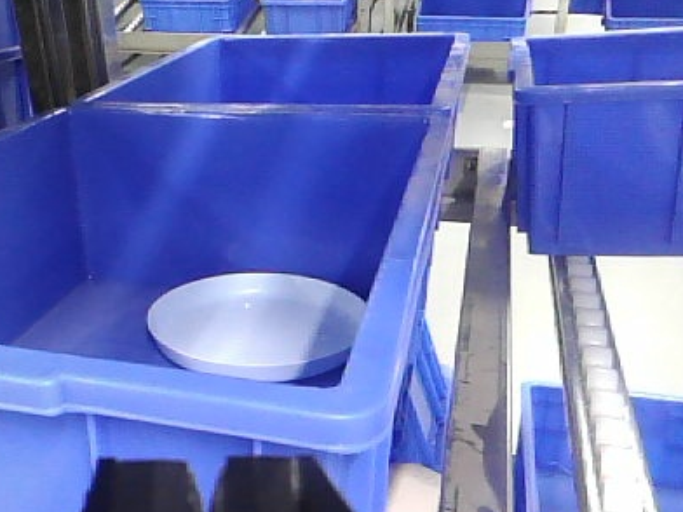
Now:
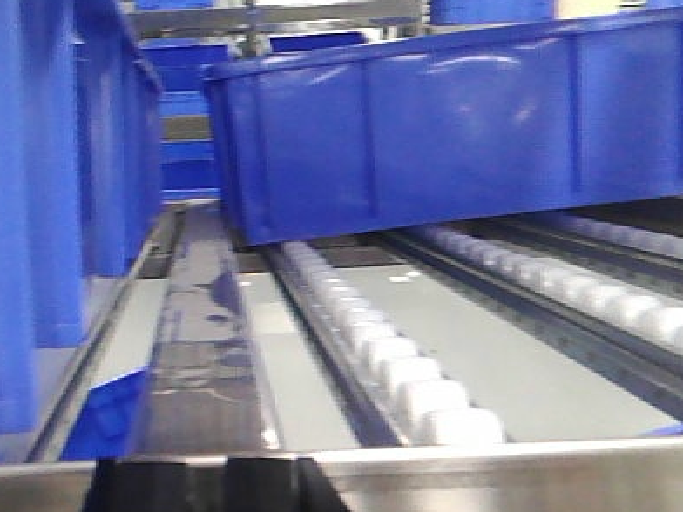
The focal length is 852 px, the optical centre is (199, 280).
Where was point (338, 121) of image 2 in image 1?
[648, 151]
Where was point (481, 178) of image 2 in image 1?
out of view
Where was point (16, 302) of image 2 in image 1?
out of view
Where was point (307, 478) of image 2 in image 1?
on the gripper
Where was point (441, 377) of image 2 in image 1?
out of view
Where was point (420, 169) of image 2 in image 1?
out of view
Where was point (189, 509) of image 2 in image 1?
on the gripper
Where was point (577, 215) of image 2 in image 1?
out of view
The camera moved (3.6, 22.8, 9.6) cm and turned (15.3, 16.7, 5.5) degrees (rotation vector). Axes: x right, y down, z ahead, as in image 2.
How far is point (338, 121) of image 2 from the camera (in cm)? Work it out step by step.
In image 1: (648, 151)
Lens distortion: small
Corrected for the turn = (648, 151) rotated by (-15.3, -16.7, -5.5) degrees = (361, 356)
Shift in y = 356 − 121 = 235 px
Pixels from centre = 356 − 280 = 76 px
Depth = (focal length × move down − pixels from centre × move ahead) ÷ shift = (852 × 22.8 − 76 × 9.6) ÷ 235 = (19425.6 − 729.6) ÷ 235 = 18696 ÷ 235 = 79.6 cm
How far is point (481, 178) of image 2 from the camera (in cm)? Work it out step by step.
In image 1: out of view, so can't triangulate
Estimated depth ≈ 78.7 cm
